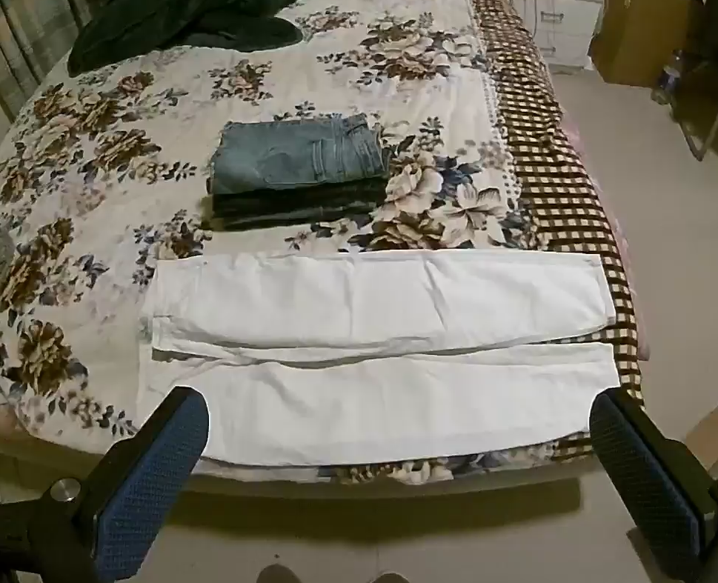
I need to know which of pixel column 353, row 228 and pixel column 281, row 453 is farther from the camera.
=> Pixel column 353, row 228
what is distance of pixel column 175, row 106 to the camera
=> 43.1 inches
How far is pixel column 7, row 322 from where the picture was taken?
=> 31.9 inches
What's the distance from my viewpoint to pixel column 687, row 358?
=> 45.4 inches
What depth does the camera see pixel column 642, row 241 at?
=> 54.2 inches
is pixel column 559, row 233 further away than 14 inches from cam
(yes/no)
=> Yes
